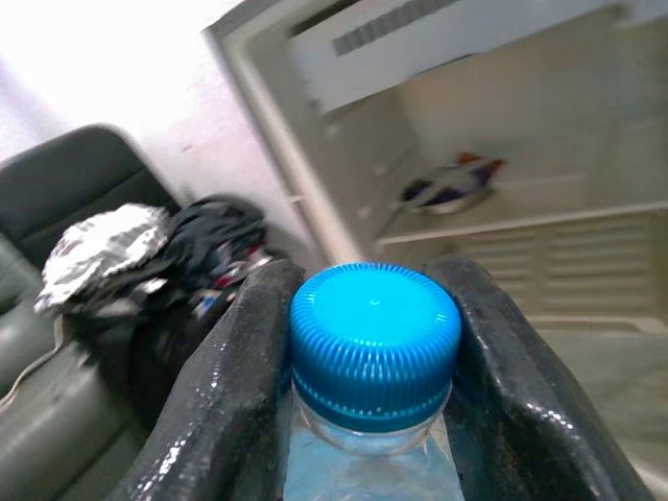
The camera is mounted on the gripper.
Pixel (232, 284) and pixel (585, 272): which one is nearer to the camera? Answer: pixel (585, 272)
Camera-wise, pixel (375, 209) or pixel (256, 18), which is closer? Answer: Pixel (256, 18), by the look of it.
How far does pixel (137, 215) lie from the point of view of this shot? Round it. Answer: That's 118 cm.
